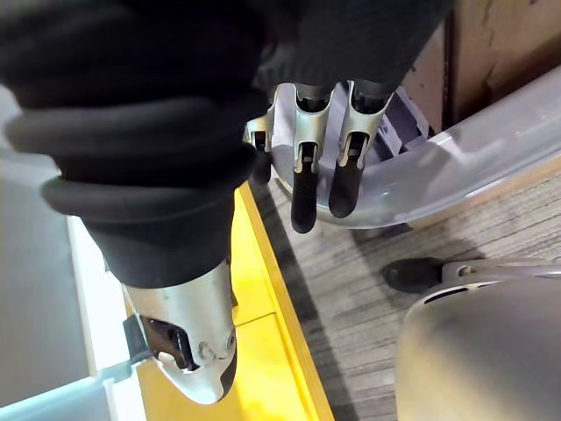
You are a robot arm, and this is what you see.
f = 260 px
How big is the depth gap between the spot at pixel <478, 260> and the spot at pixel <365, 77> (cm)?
By about 42.3 cm.
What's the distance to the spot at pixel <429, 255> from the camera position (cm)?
Somewhere near 54.6 cm.
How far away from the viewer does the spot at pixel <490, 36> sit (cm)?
The camera is 10.1 cm from the spot at pixel <490, 36>.
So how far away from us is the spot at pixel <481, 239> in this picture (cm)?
It's about 49.9 cm away.
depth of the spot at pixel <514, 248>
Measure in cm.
About 47.4 cm from the camera.
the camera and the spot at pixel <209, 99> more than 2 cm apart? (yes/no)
yes
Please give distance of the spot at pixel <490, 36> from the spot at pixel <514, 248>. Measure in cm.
The distance is about 52.4 cm.
